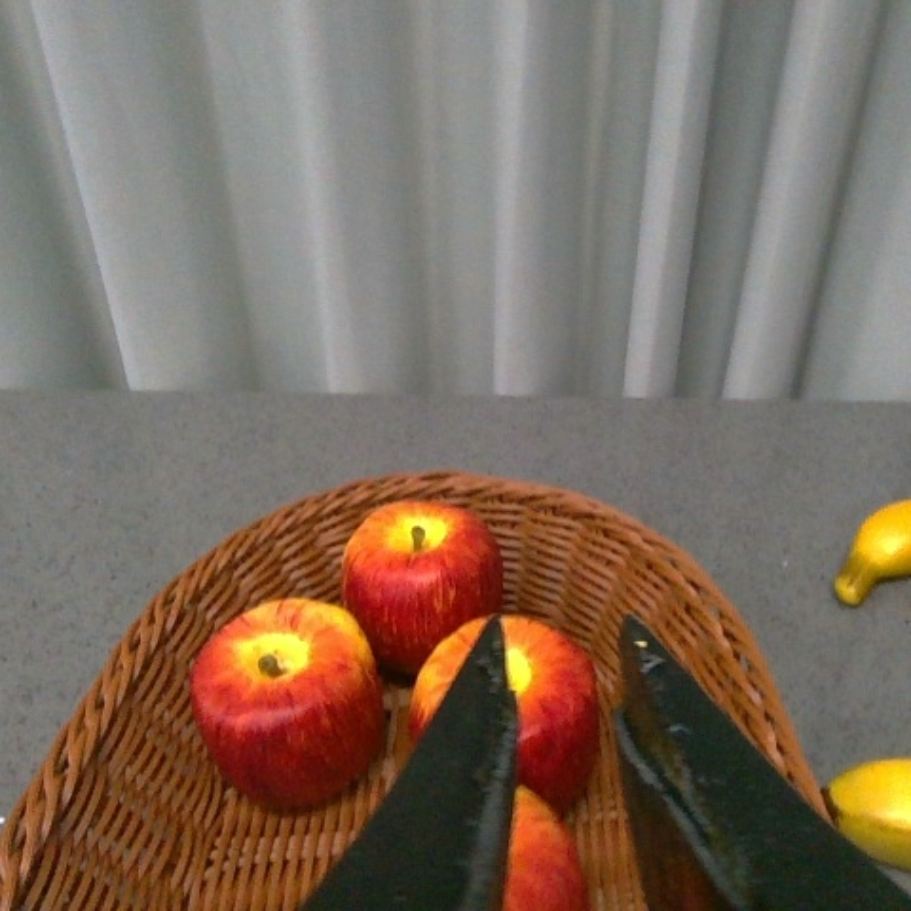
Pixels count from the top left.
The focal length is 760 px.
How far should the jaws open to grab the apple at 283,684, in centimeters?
Roughly 6.3 cm.
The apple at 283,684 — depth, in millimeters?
It's roughly 260 mm from the lens.
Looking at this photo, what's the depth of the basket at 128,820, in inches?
About 10.0 in from the camera.
